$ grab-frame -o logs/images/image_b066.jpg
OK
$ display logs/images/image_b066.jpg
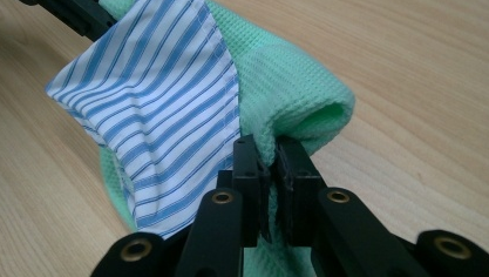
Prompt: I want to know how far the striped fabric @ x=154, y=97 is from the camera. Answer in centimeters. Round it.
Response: Maybe 15 cm.

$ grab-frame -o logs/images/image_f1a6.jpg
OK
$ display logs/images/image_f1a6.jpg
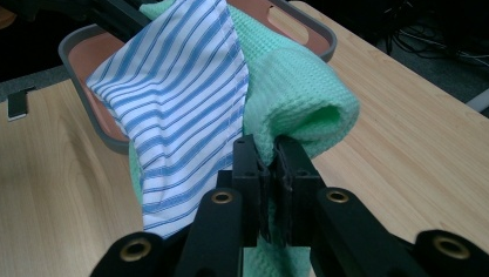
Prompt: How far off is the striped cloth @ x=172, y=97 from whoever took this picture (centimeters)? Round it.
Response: The camera is 16 cm from the striped cloth @ x=172, y=97.

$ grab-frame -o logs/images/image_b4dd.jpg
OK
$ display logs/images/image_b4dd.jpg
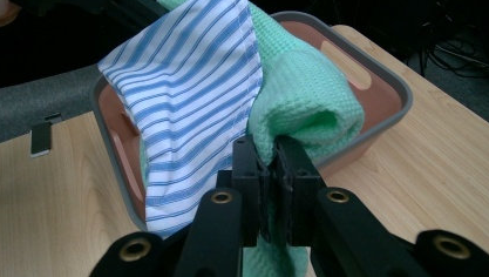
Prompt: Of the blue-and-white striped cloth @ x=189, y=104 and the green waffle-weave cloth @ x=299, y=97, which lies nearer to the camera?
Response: The nearer one is the green waffle-weave cloth.

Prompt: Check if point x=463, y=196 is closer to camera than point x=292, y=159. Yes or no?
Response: No

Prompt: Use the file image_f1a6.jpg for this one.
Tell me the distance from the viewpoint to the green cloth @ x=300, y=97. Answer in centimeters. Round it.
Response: 9 cm or so.

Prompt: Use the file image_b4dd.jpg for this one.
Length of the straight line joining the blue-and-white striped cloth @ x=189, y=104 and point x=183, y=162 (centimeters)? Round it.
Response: Straight line: 3 cm.

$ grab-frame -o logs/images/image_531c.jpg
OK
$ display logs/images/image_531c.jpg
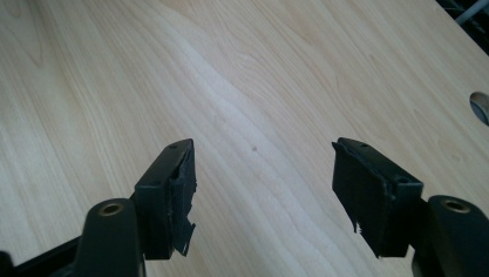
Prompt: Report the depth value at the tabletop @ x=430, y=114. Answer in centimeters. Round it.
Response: I'd say 27 cm.

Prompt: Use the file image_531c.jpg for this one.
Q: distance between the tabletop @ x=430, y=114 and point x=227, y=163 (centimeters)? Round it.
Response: Looks like 23 cm.

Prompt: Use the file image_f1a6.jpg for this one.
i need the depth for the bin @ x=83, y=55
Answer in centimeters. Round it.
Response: Maybe 30 cm.

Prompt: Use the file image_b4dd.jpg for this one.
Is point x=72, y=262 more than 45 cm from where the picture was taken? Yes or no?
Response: No

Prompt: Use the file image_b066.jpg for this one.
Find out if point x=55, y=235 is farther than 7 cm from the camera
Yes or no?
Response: Yes

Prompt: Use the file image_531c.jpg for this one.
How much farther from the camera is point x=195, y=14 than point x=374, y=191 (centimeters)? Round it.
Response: Point x=195, y=14 is farther by 17 cm.

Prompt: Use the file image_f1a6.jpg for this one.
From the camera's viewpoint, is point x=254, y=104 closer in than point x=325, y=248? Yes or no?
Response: No

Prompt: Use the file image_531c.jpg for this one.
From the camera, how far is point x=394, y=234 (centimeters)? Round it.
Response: Depth: 7 cm.

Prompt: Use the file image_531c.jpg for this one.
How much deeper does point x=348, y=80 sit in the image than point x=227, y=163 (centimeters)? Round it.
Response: by 7 cm

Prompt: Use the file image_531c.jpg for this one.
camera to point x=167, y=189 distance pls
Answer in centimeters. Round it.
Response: About 7 cm.

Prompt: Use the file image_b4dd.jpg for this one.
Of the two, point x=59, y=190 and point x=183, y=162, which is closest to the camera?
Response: Point x=183, y=162 sits closer.

